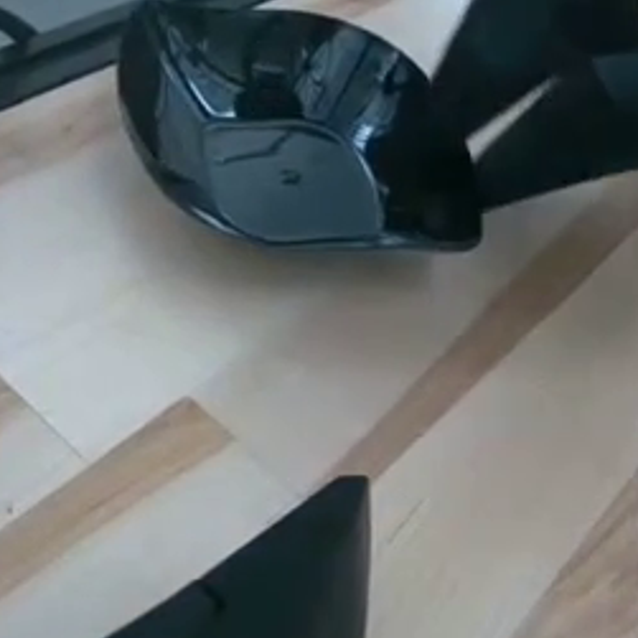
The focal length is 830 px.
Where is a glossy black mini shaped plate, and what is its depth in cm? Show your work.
Position in the image: (283, 118)
Endpoints: (125, 117), (439, 138)
Size in the image = √((439 − 125)² + (138 − 117)²) = 315 px
Actual size ≈ 7.6 cm
Distance from the camera = focal length × actual size / size in the image = 830 × 7.6 / 315 = 20.0 cm
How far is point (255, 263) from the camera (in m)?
0.210
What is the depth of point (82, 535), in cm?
16.1
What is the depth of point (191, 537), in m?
0.166
